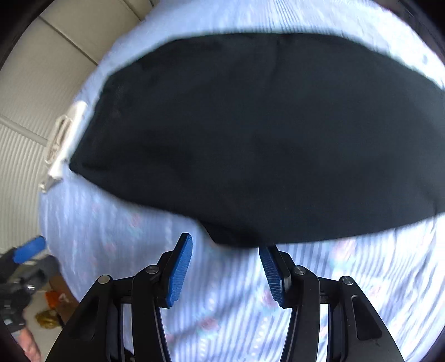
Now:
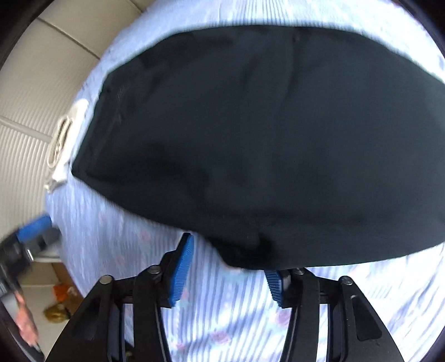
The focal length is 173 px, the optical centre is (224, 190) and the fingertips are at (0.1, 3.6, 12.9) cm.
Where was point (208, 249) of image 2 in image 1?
[197, 229]
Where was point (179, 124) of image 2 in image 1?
[170, 119]
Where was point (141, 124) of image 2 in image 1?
[137, 120]
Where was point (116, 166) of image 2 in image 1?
[112, 158]
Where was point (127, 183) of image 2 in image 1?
[122, 172]
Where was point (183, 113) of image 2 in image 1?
[174, 110]
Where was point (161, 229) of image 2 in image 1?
[151, 213]
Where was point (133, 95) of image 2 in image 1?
[131, 94]
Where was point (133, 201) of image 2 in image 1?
[127, 189]
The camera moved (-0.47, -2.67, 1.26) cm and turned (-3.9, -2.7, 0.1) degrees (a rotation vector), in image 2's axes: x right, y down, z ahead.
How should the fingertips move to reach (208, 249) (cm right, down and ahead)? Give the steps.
Match in image 1: (197, 229)
Lens distortion: too large to triangulate
Estimated depth ≈ 14.3 cm
Right of the camera ≈ -1.4 cm
Down from the camera ≈ 5.1 cm
Offset = (right, down, depth) − fingertips = (-1.4, 5.1, 14.3) − (0.1, 3.6, 12.9) = (-1.5, 1.5, 1.4) cm
Between the fingers? maybe
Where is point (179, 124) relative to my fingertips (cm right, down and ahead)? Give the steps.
Match in image 1: (170, 119)
Lens distortion: too large to triangulate
Estimated depth ≈ 15.6 cm
Right of the camera ≈ -4.5 cm
Down from the camera ≈ -6.5 cm
Offset = (right, down, depth) − fingertips = (-4.5, -6.5, 15.6) − (0.1, 3.6, 12.9) = (-4.6, -10.1, 2.7) cm
Between the fingers? no
